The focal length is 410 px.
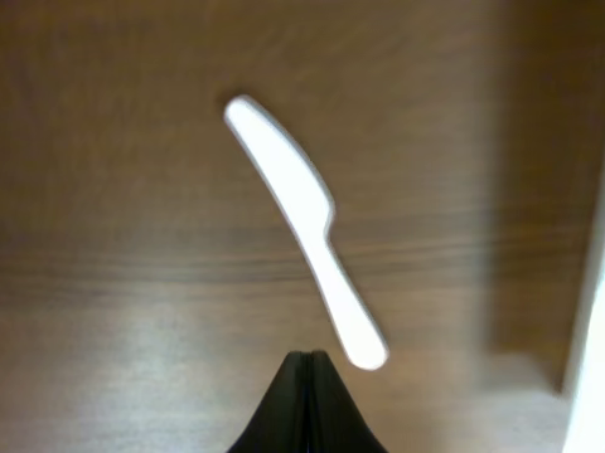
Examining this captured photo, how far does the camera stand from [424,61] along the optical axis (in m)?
0.177

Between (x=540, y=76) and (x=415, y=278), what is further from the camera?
(x=415, y=278)

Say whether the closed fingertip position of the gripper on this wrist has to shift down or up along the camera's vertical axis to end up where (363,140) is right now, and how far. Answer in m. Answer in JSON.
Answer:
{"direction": "up", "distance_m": 0.075}

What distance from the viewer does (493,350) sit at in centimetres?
24.7

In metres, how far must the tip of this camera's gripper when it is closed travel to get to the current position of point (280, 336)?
0.153

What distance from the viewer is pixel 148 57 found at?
179 mm

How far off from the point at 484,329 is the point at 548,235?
0.066m

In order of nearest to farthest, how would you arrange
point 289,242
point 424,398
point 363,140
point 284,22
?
point 284,22, point 363,140, point 289,242, point 424,398

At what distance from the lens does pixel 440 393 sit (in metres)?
0.262

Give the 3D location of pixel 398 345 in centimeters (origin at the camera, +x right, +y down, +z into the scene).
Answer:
(5.8, 7.2, 24.6)

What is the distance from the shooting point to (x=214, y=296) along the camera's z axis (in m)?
0.232

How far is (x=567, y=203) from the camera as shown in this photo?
20.5cm

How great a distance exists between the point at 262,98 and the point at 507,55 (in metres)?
0.109

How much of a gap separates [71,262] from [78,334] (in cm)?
5.0

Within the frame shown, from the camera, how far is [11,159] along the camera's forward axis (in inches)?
7.84

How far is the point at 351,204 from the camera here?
207 mm

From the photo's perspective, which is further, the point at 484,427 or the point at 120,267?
the point at 484,427

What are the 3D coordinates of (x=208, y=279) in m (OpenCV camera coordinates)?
(-0.052, 0.030, 0.227)

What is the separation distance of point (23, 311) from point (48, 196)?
7.9 centimetres

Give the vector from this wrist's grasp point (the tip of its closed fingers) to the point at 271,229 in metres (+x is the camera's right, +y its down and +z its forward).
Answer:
(-0.017, -0.032, 0.118)

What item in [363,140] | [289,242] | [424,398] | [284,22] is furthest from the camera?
[424,398]

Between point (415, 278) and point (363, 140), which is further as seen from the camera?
point (415, 278)

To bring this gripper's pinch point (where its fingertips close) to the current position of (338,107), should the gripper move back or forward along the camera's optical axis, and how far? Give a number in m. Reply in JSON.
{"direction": "forward", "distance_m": 0.091}

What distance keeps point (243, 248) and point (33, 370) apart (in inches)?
6.46

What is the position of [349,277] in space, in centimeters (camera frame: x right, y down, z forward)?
(2.6, 2.8, 22.5)

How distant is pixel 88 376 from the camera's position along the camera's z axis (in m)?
0.260

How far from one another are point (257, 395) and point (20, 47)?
22.7cm
